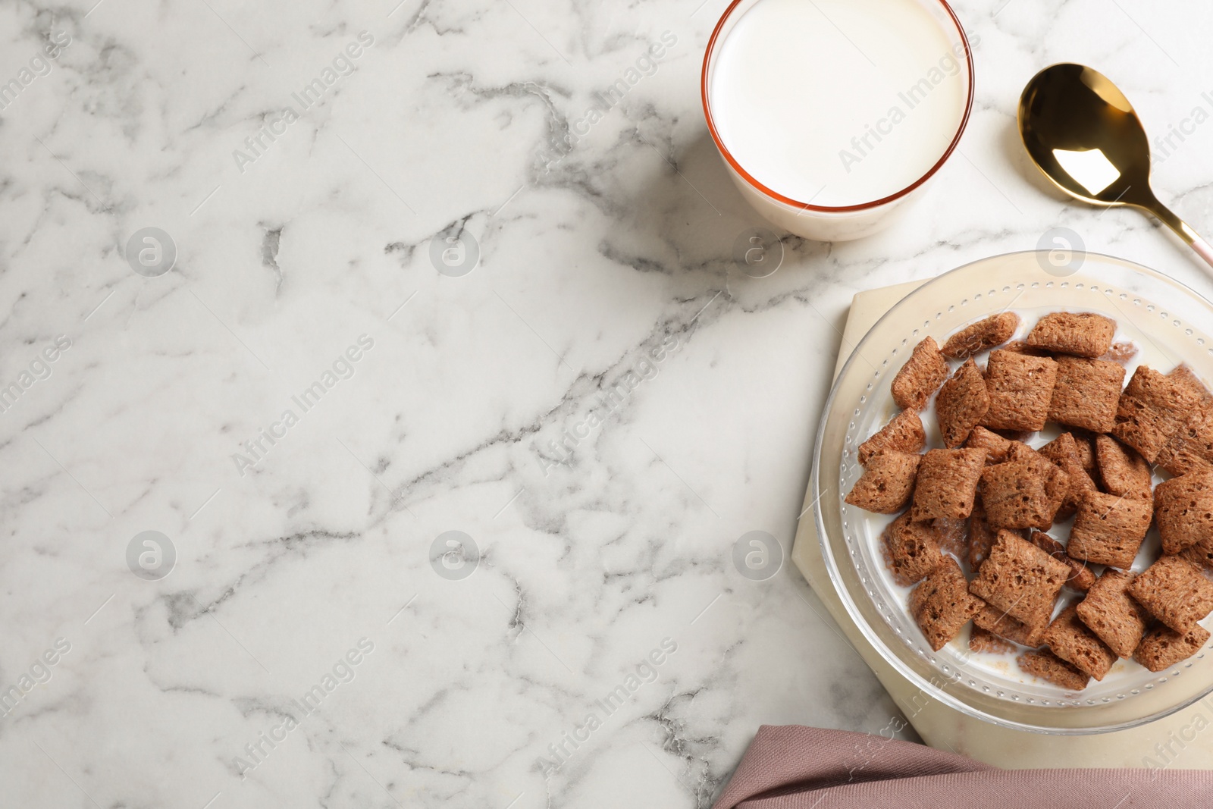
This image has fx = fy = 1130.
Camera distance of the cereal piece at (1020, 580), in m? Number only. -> 0.337
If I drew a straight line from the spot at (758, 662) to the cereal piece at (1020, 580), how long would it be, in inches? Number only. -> 3.6
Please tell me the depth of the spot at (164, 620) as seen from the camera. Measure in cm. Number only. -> 40.0
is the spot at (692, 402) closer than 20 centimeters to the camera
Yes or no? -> No.
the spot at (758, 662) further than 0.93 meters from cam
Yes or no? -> No.
